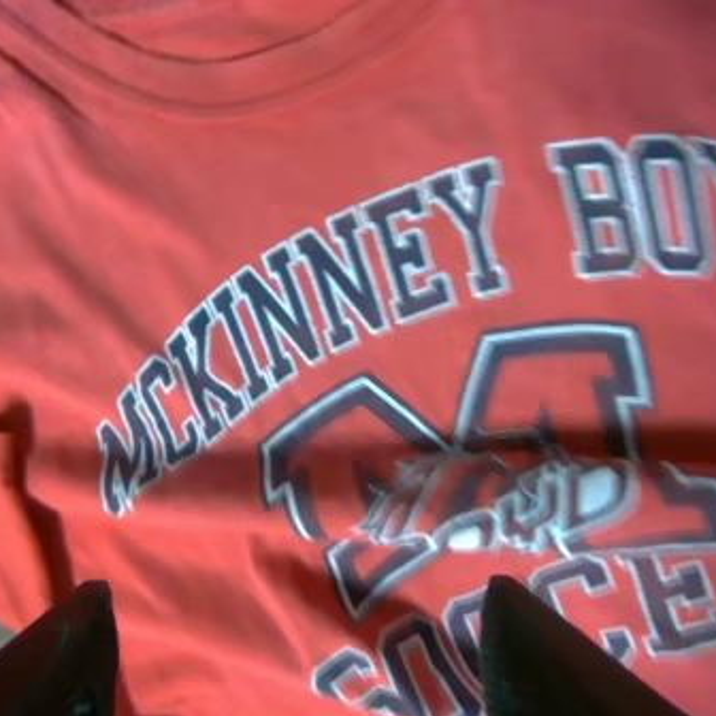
Depth-wise, along the approach, the orange-red garment near (312, 310) lies in front of the fingers by 0.171 m.
The lateral shift required before the jaws line up with the orange-red garment near (312, 310) is 0.005 m to the right.
